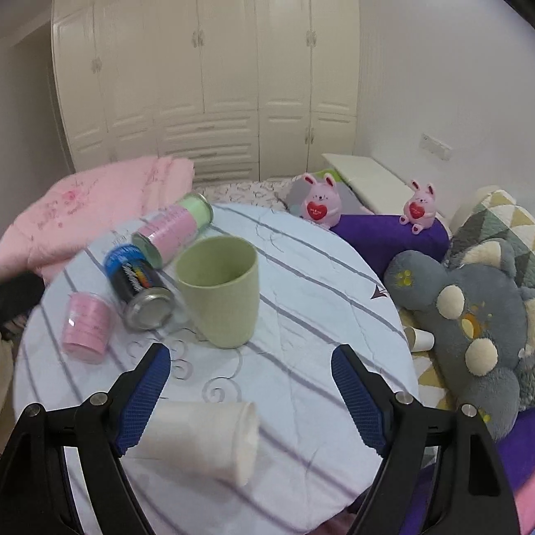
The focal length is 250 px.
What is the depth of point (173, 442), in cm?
15.2
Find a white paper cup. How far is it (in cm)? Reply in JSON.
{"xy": [207, 439], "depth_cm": 14.7}
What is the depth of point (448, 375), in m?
0.48
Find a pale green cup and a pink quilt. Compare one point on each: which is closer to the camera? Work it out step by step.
Pale green cup: at (218, 268), depth ≈ 26.6 cm
Pink quilt: at (86, 205), depth ≈ 91.5 cm
Depths: 26.6 < 91.5
Answer: pale green cup
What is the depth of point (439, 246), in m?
0.66
